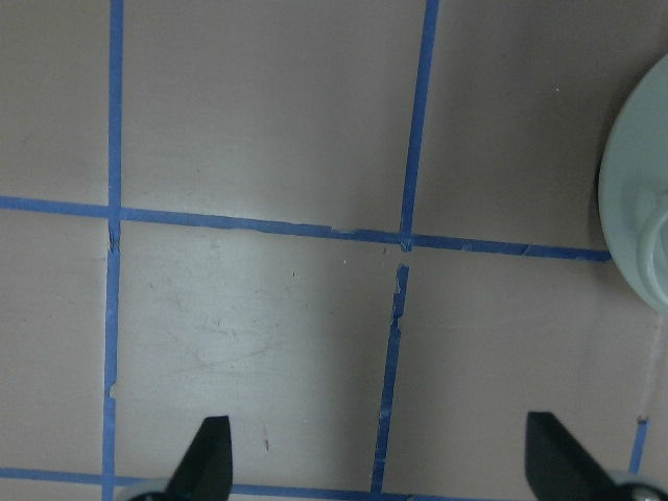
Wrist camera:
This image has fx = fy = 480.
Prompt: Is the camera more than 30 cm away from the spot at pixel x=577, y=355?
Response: Yes

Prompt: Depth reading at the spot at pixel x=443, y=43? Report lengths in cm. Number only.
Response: 38.1

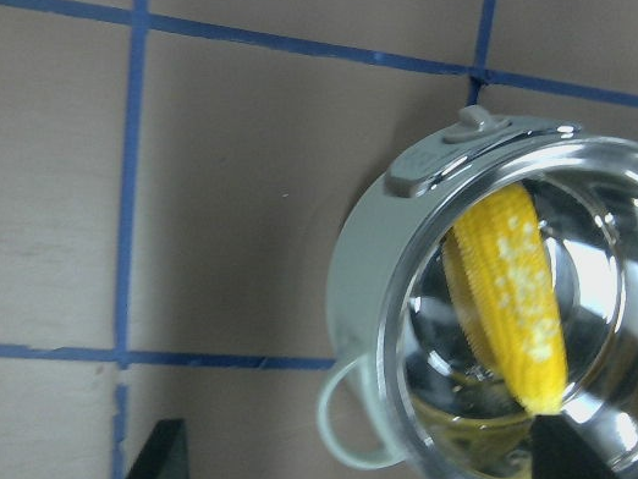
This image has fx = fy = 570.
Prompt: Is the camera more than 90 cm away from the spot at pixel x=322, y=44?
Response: No

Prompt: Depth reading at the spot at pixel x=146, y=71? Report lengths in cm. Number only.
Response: 38.2

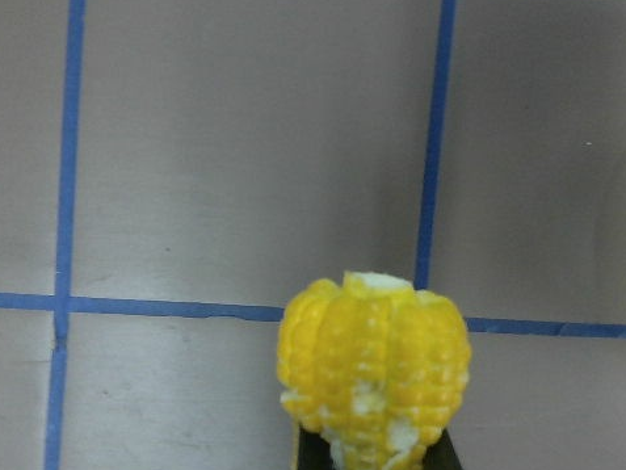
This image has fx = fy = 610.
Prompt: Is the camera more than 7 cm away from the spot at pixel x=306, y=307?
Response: Yes

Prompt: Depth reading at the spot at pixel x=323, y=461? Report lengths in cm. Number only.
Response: 13.7

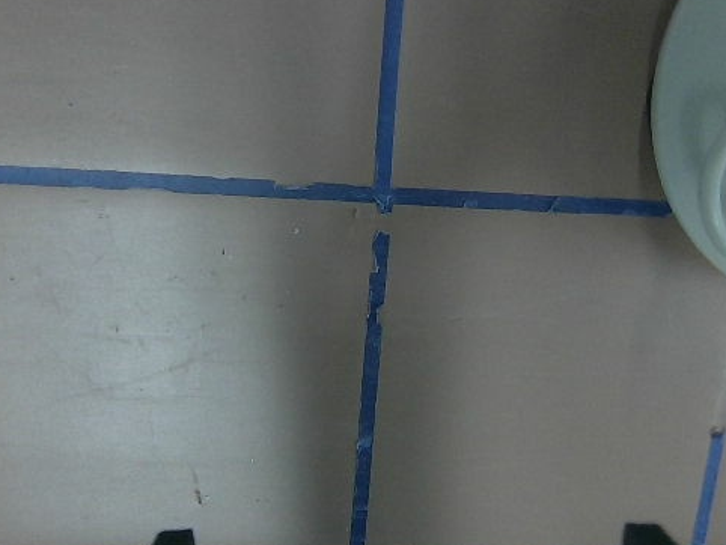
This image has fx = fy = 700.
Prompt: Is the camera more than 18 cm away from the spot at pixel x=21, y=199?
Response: Yes

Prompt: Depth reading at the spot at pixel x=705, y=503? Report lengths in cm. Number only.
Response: 47.8

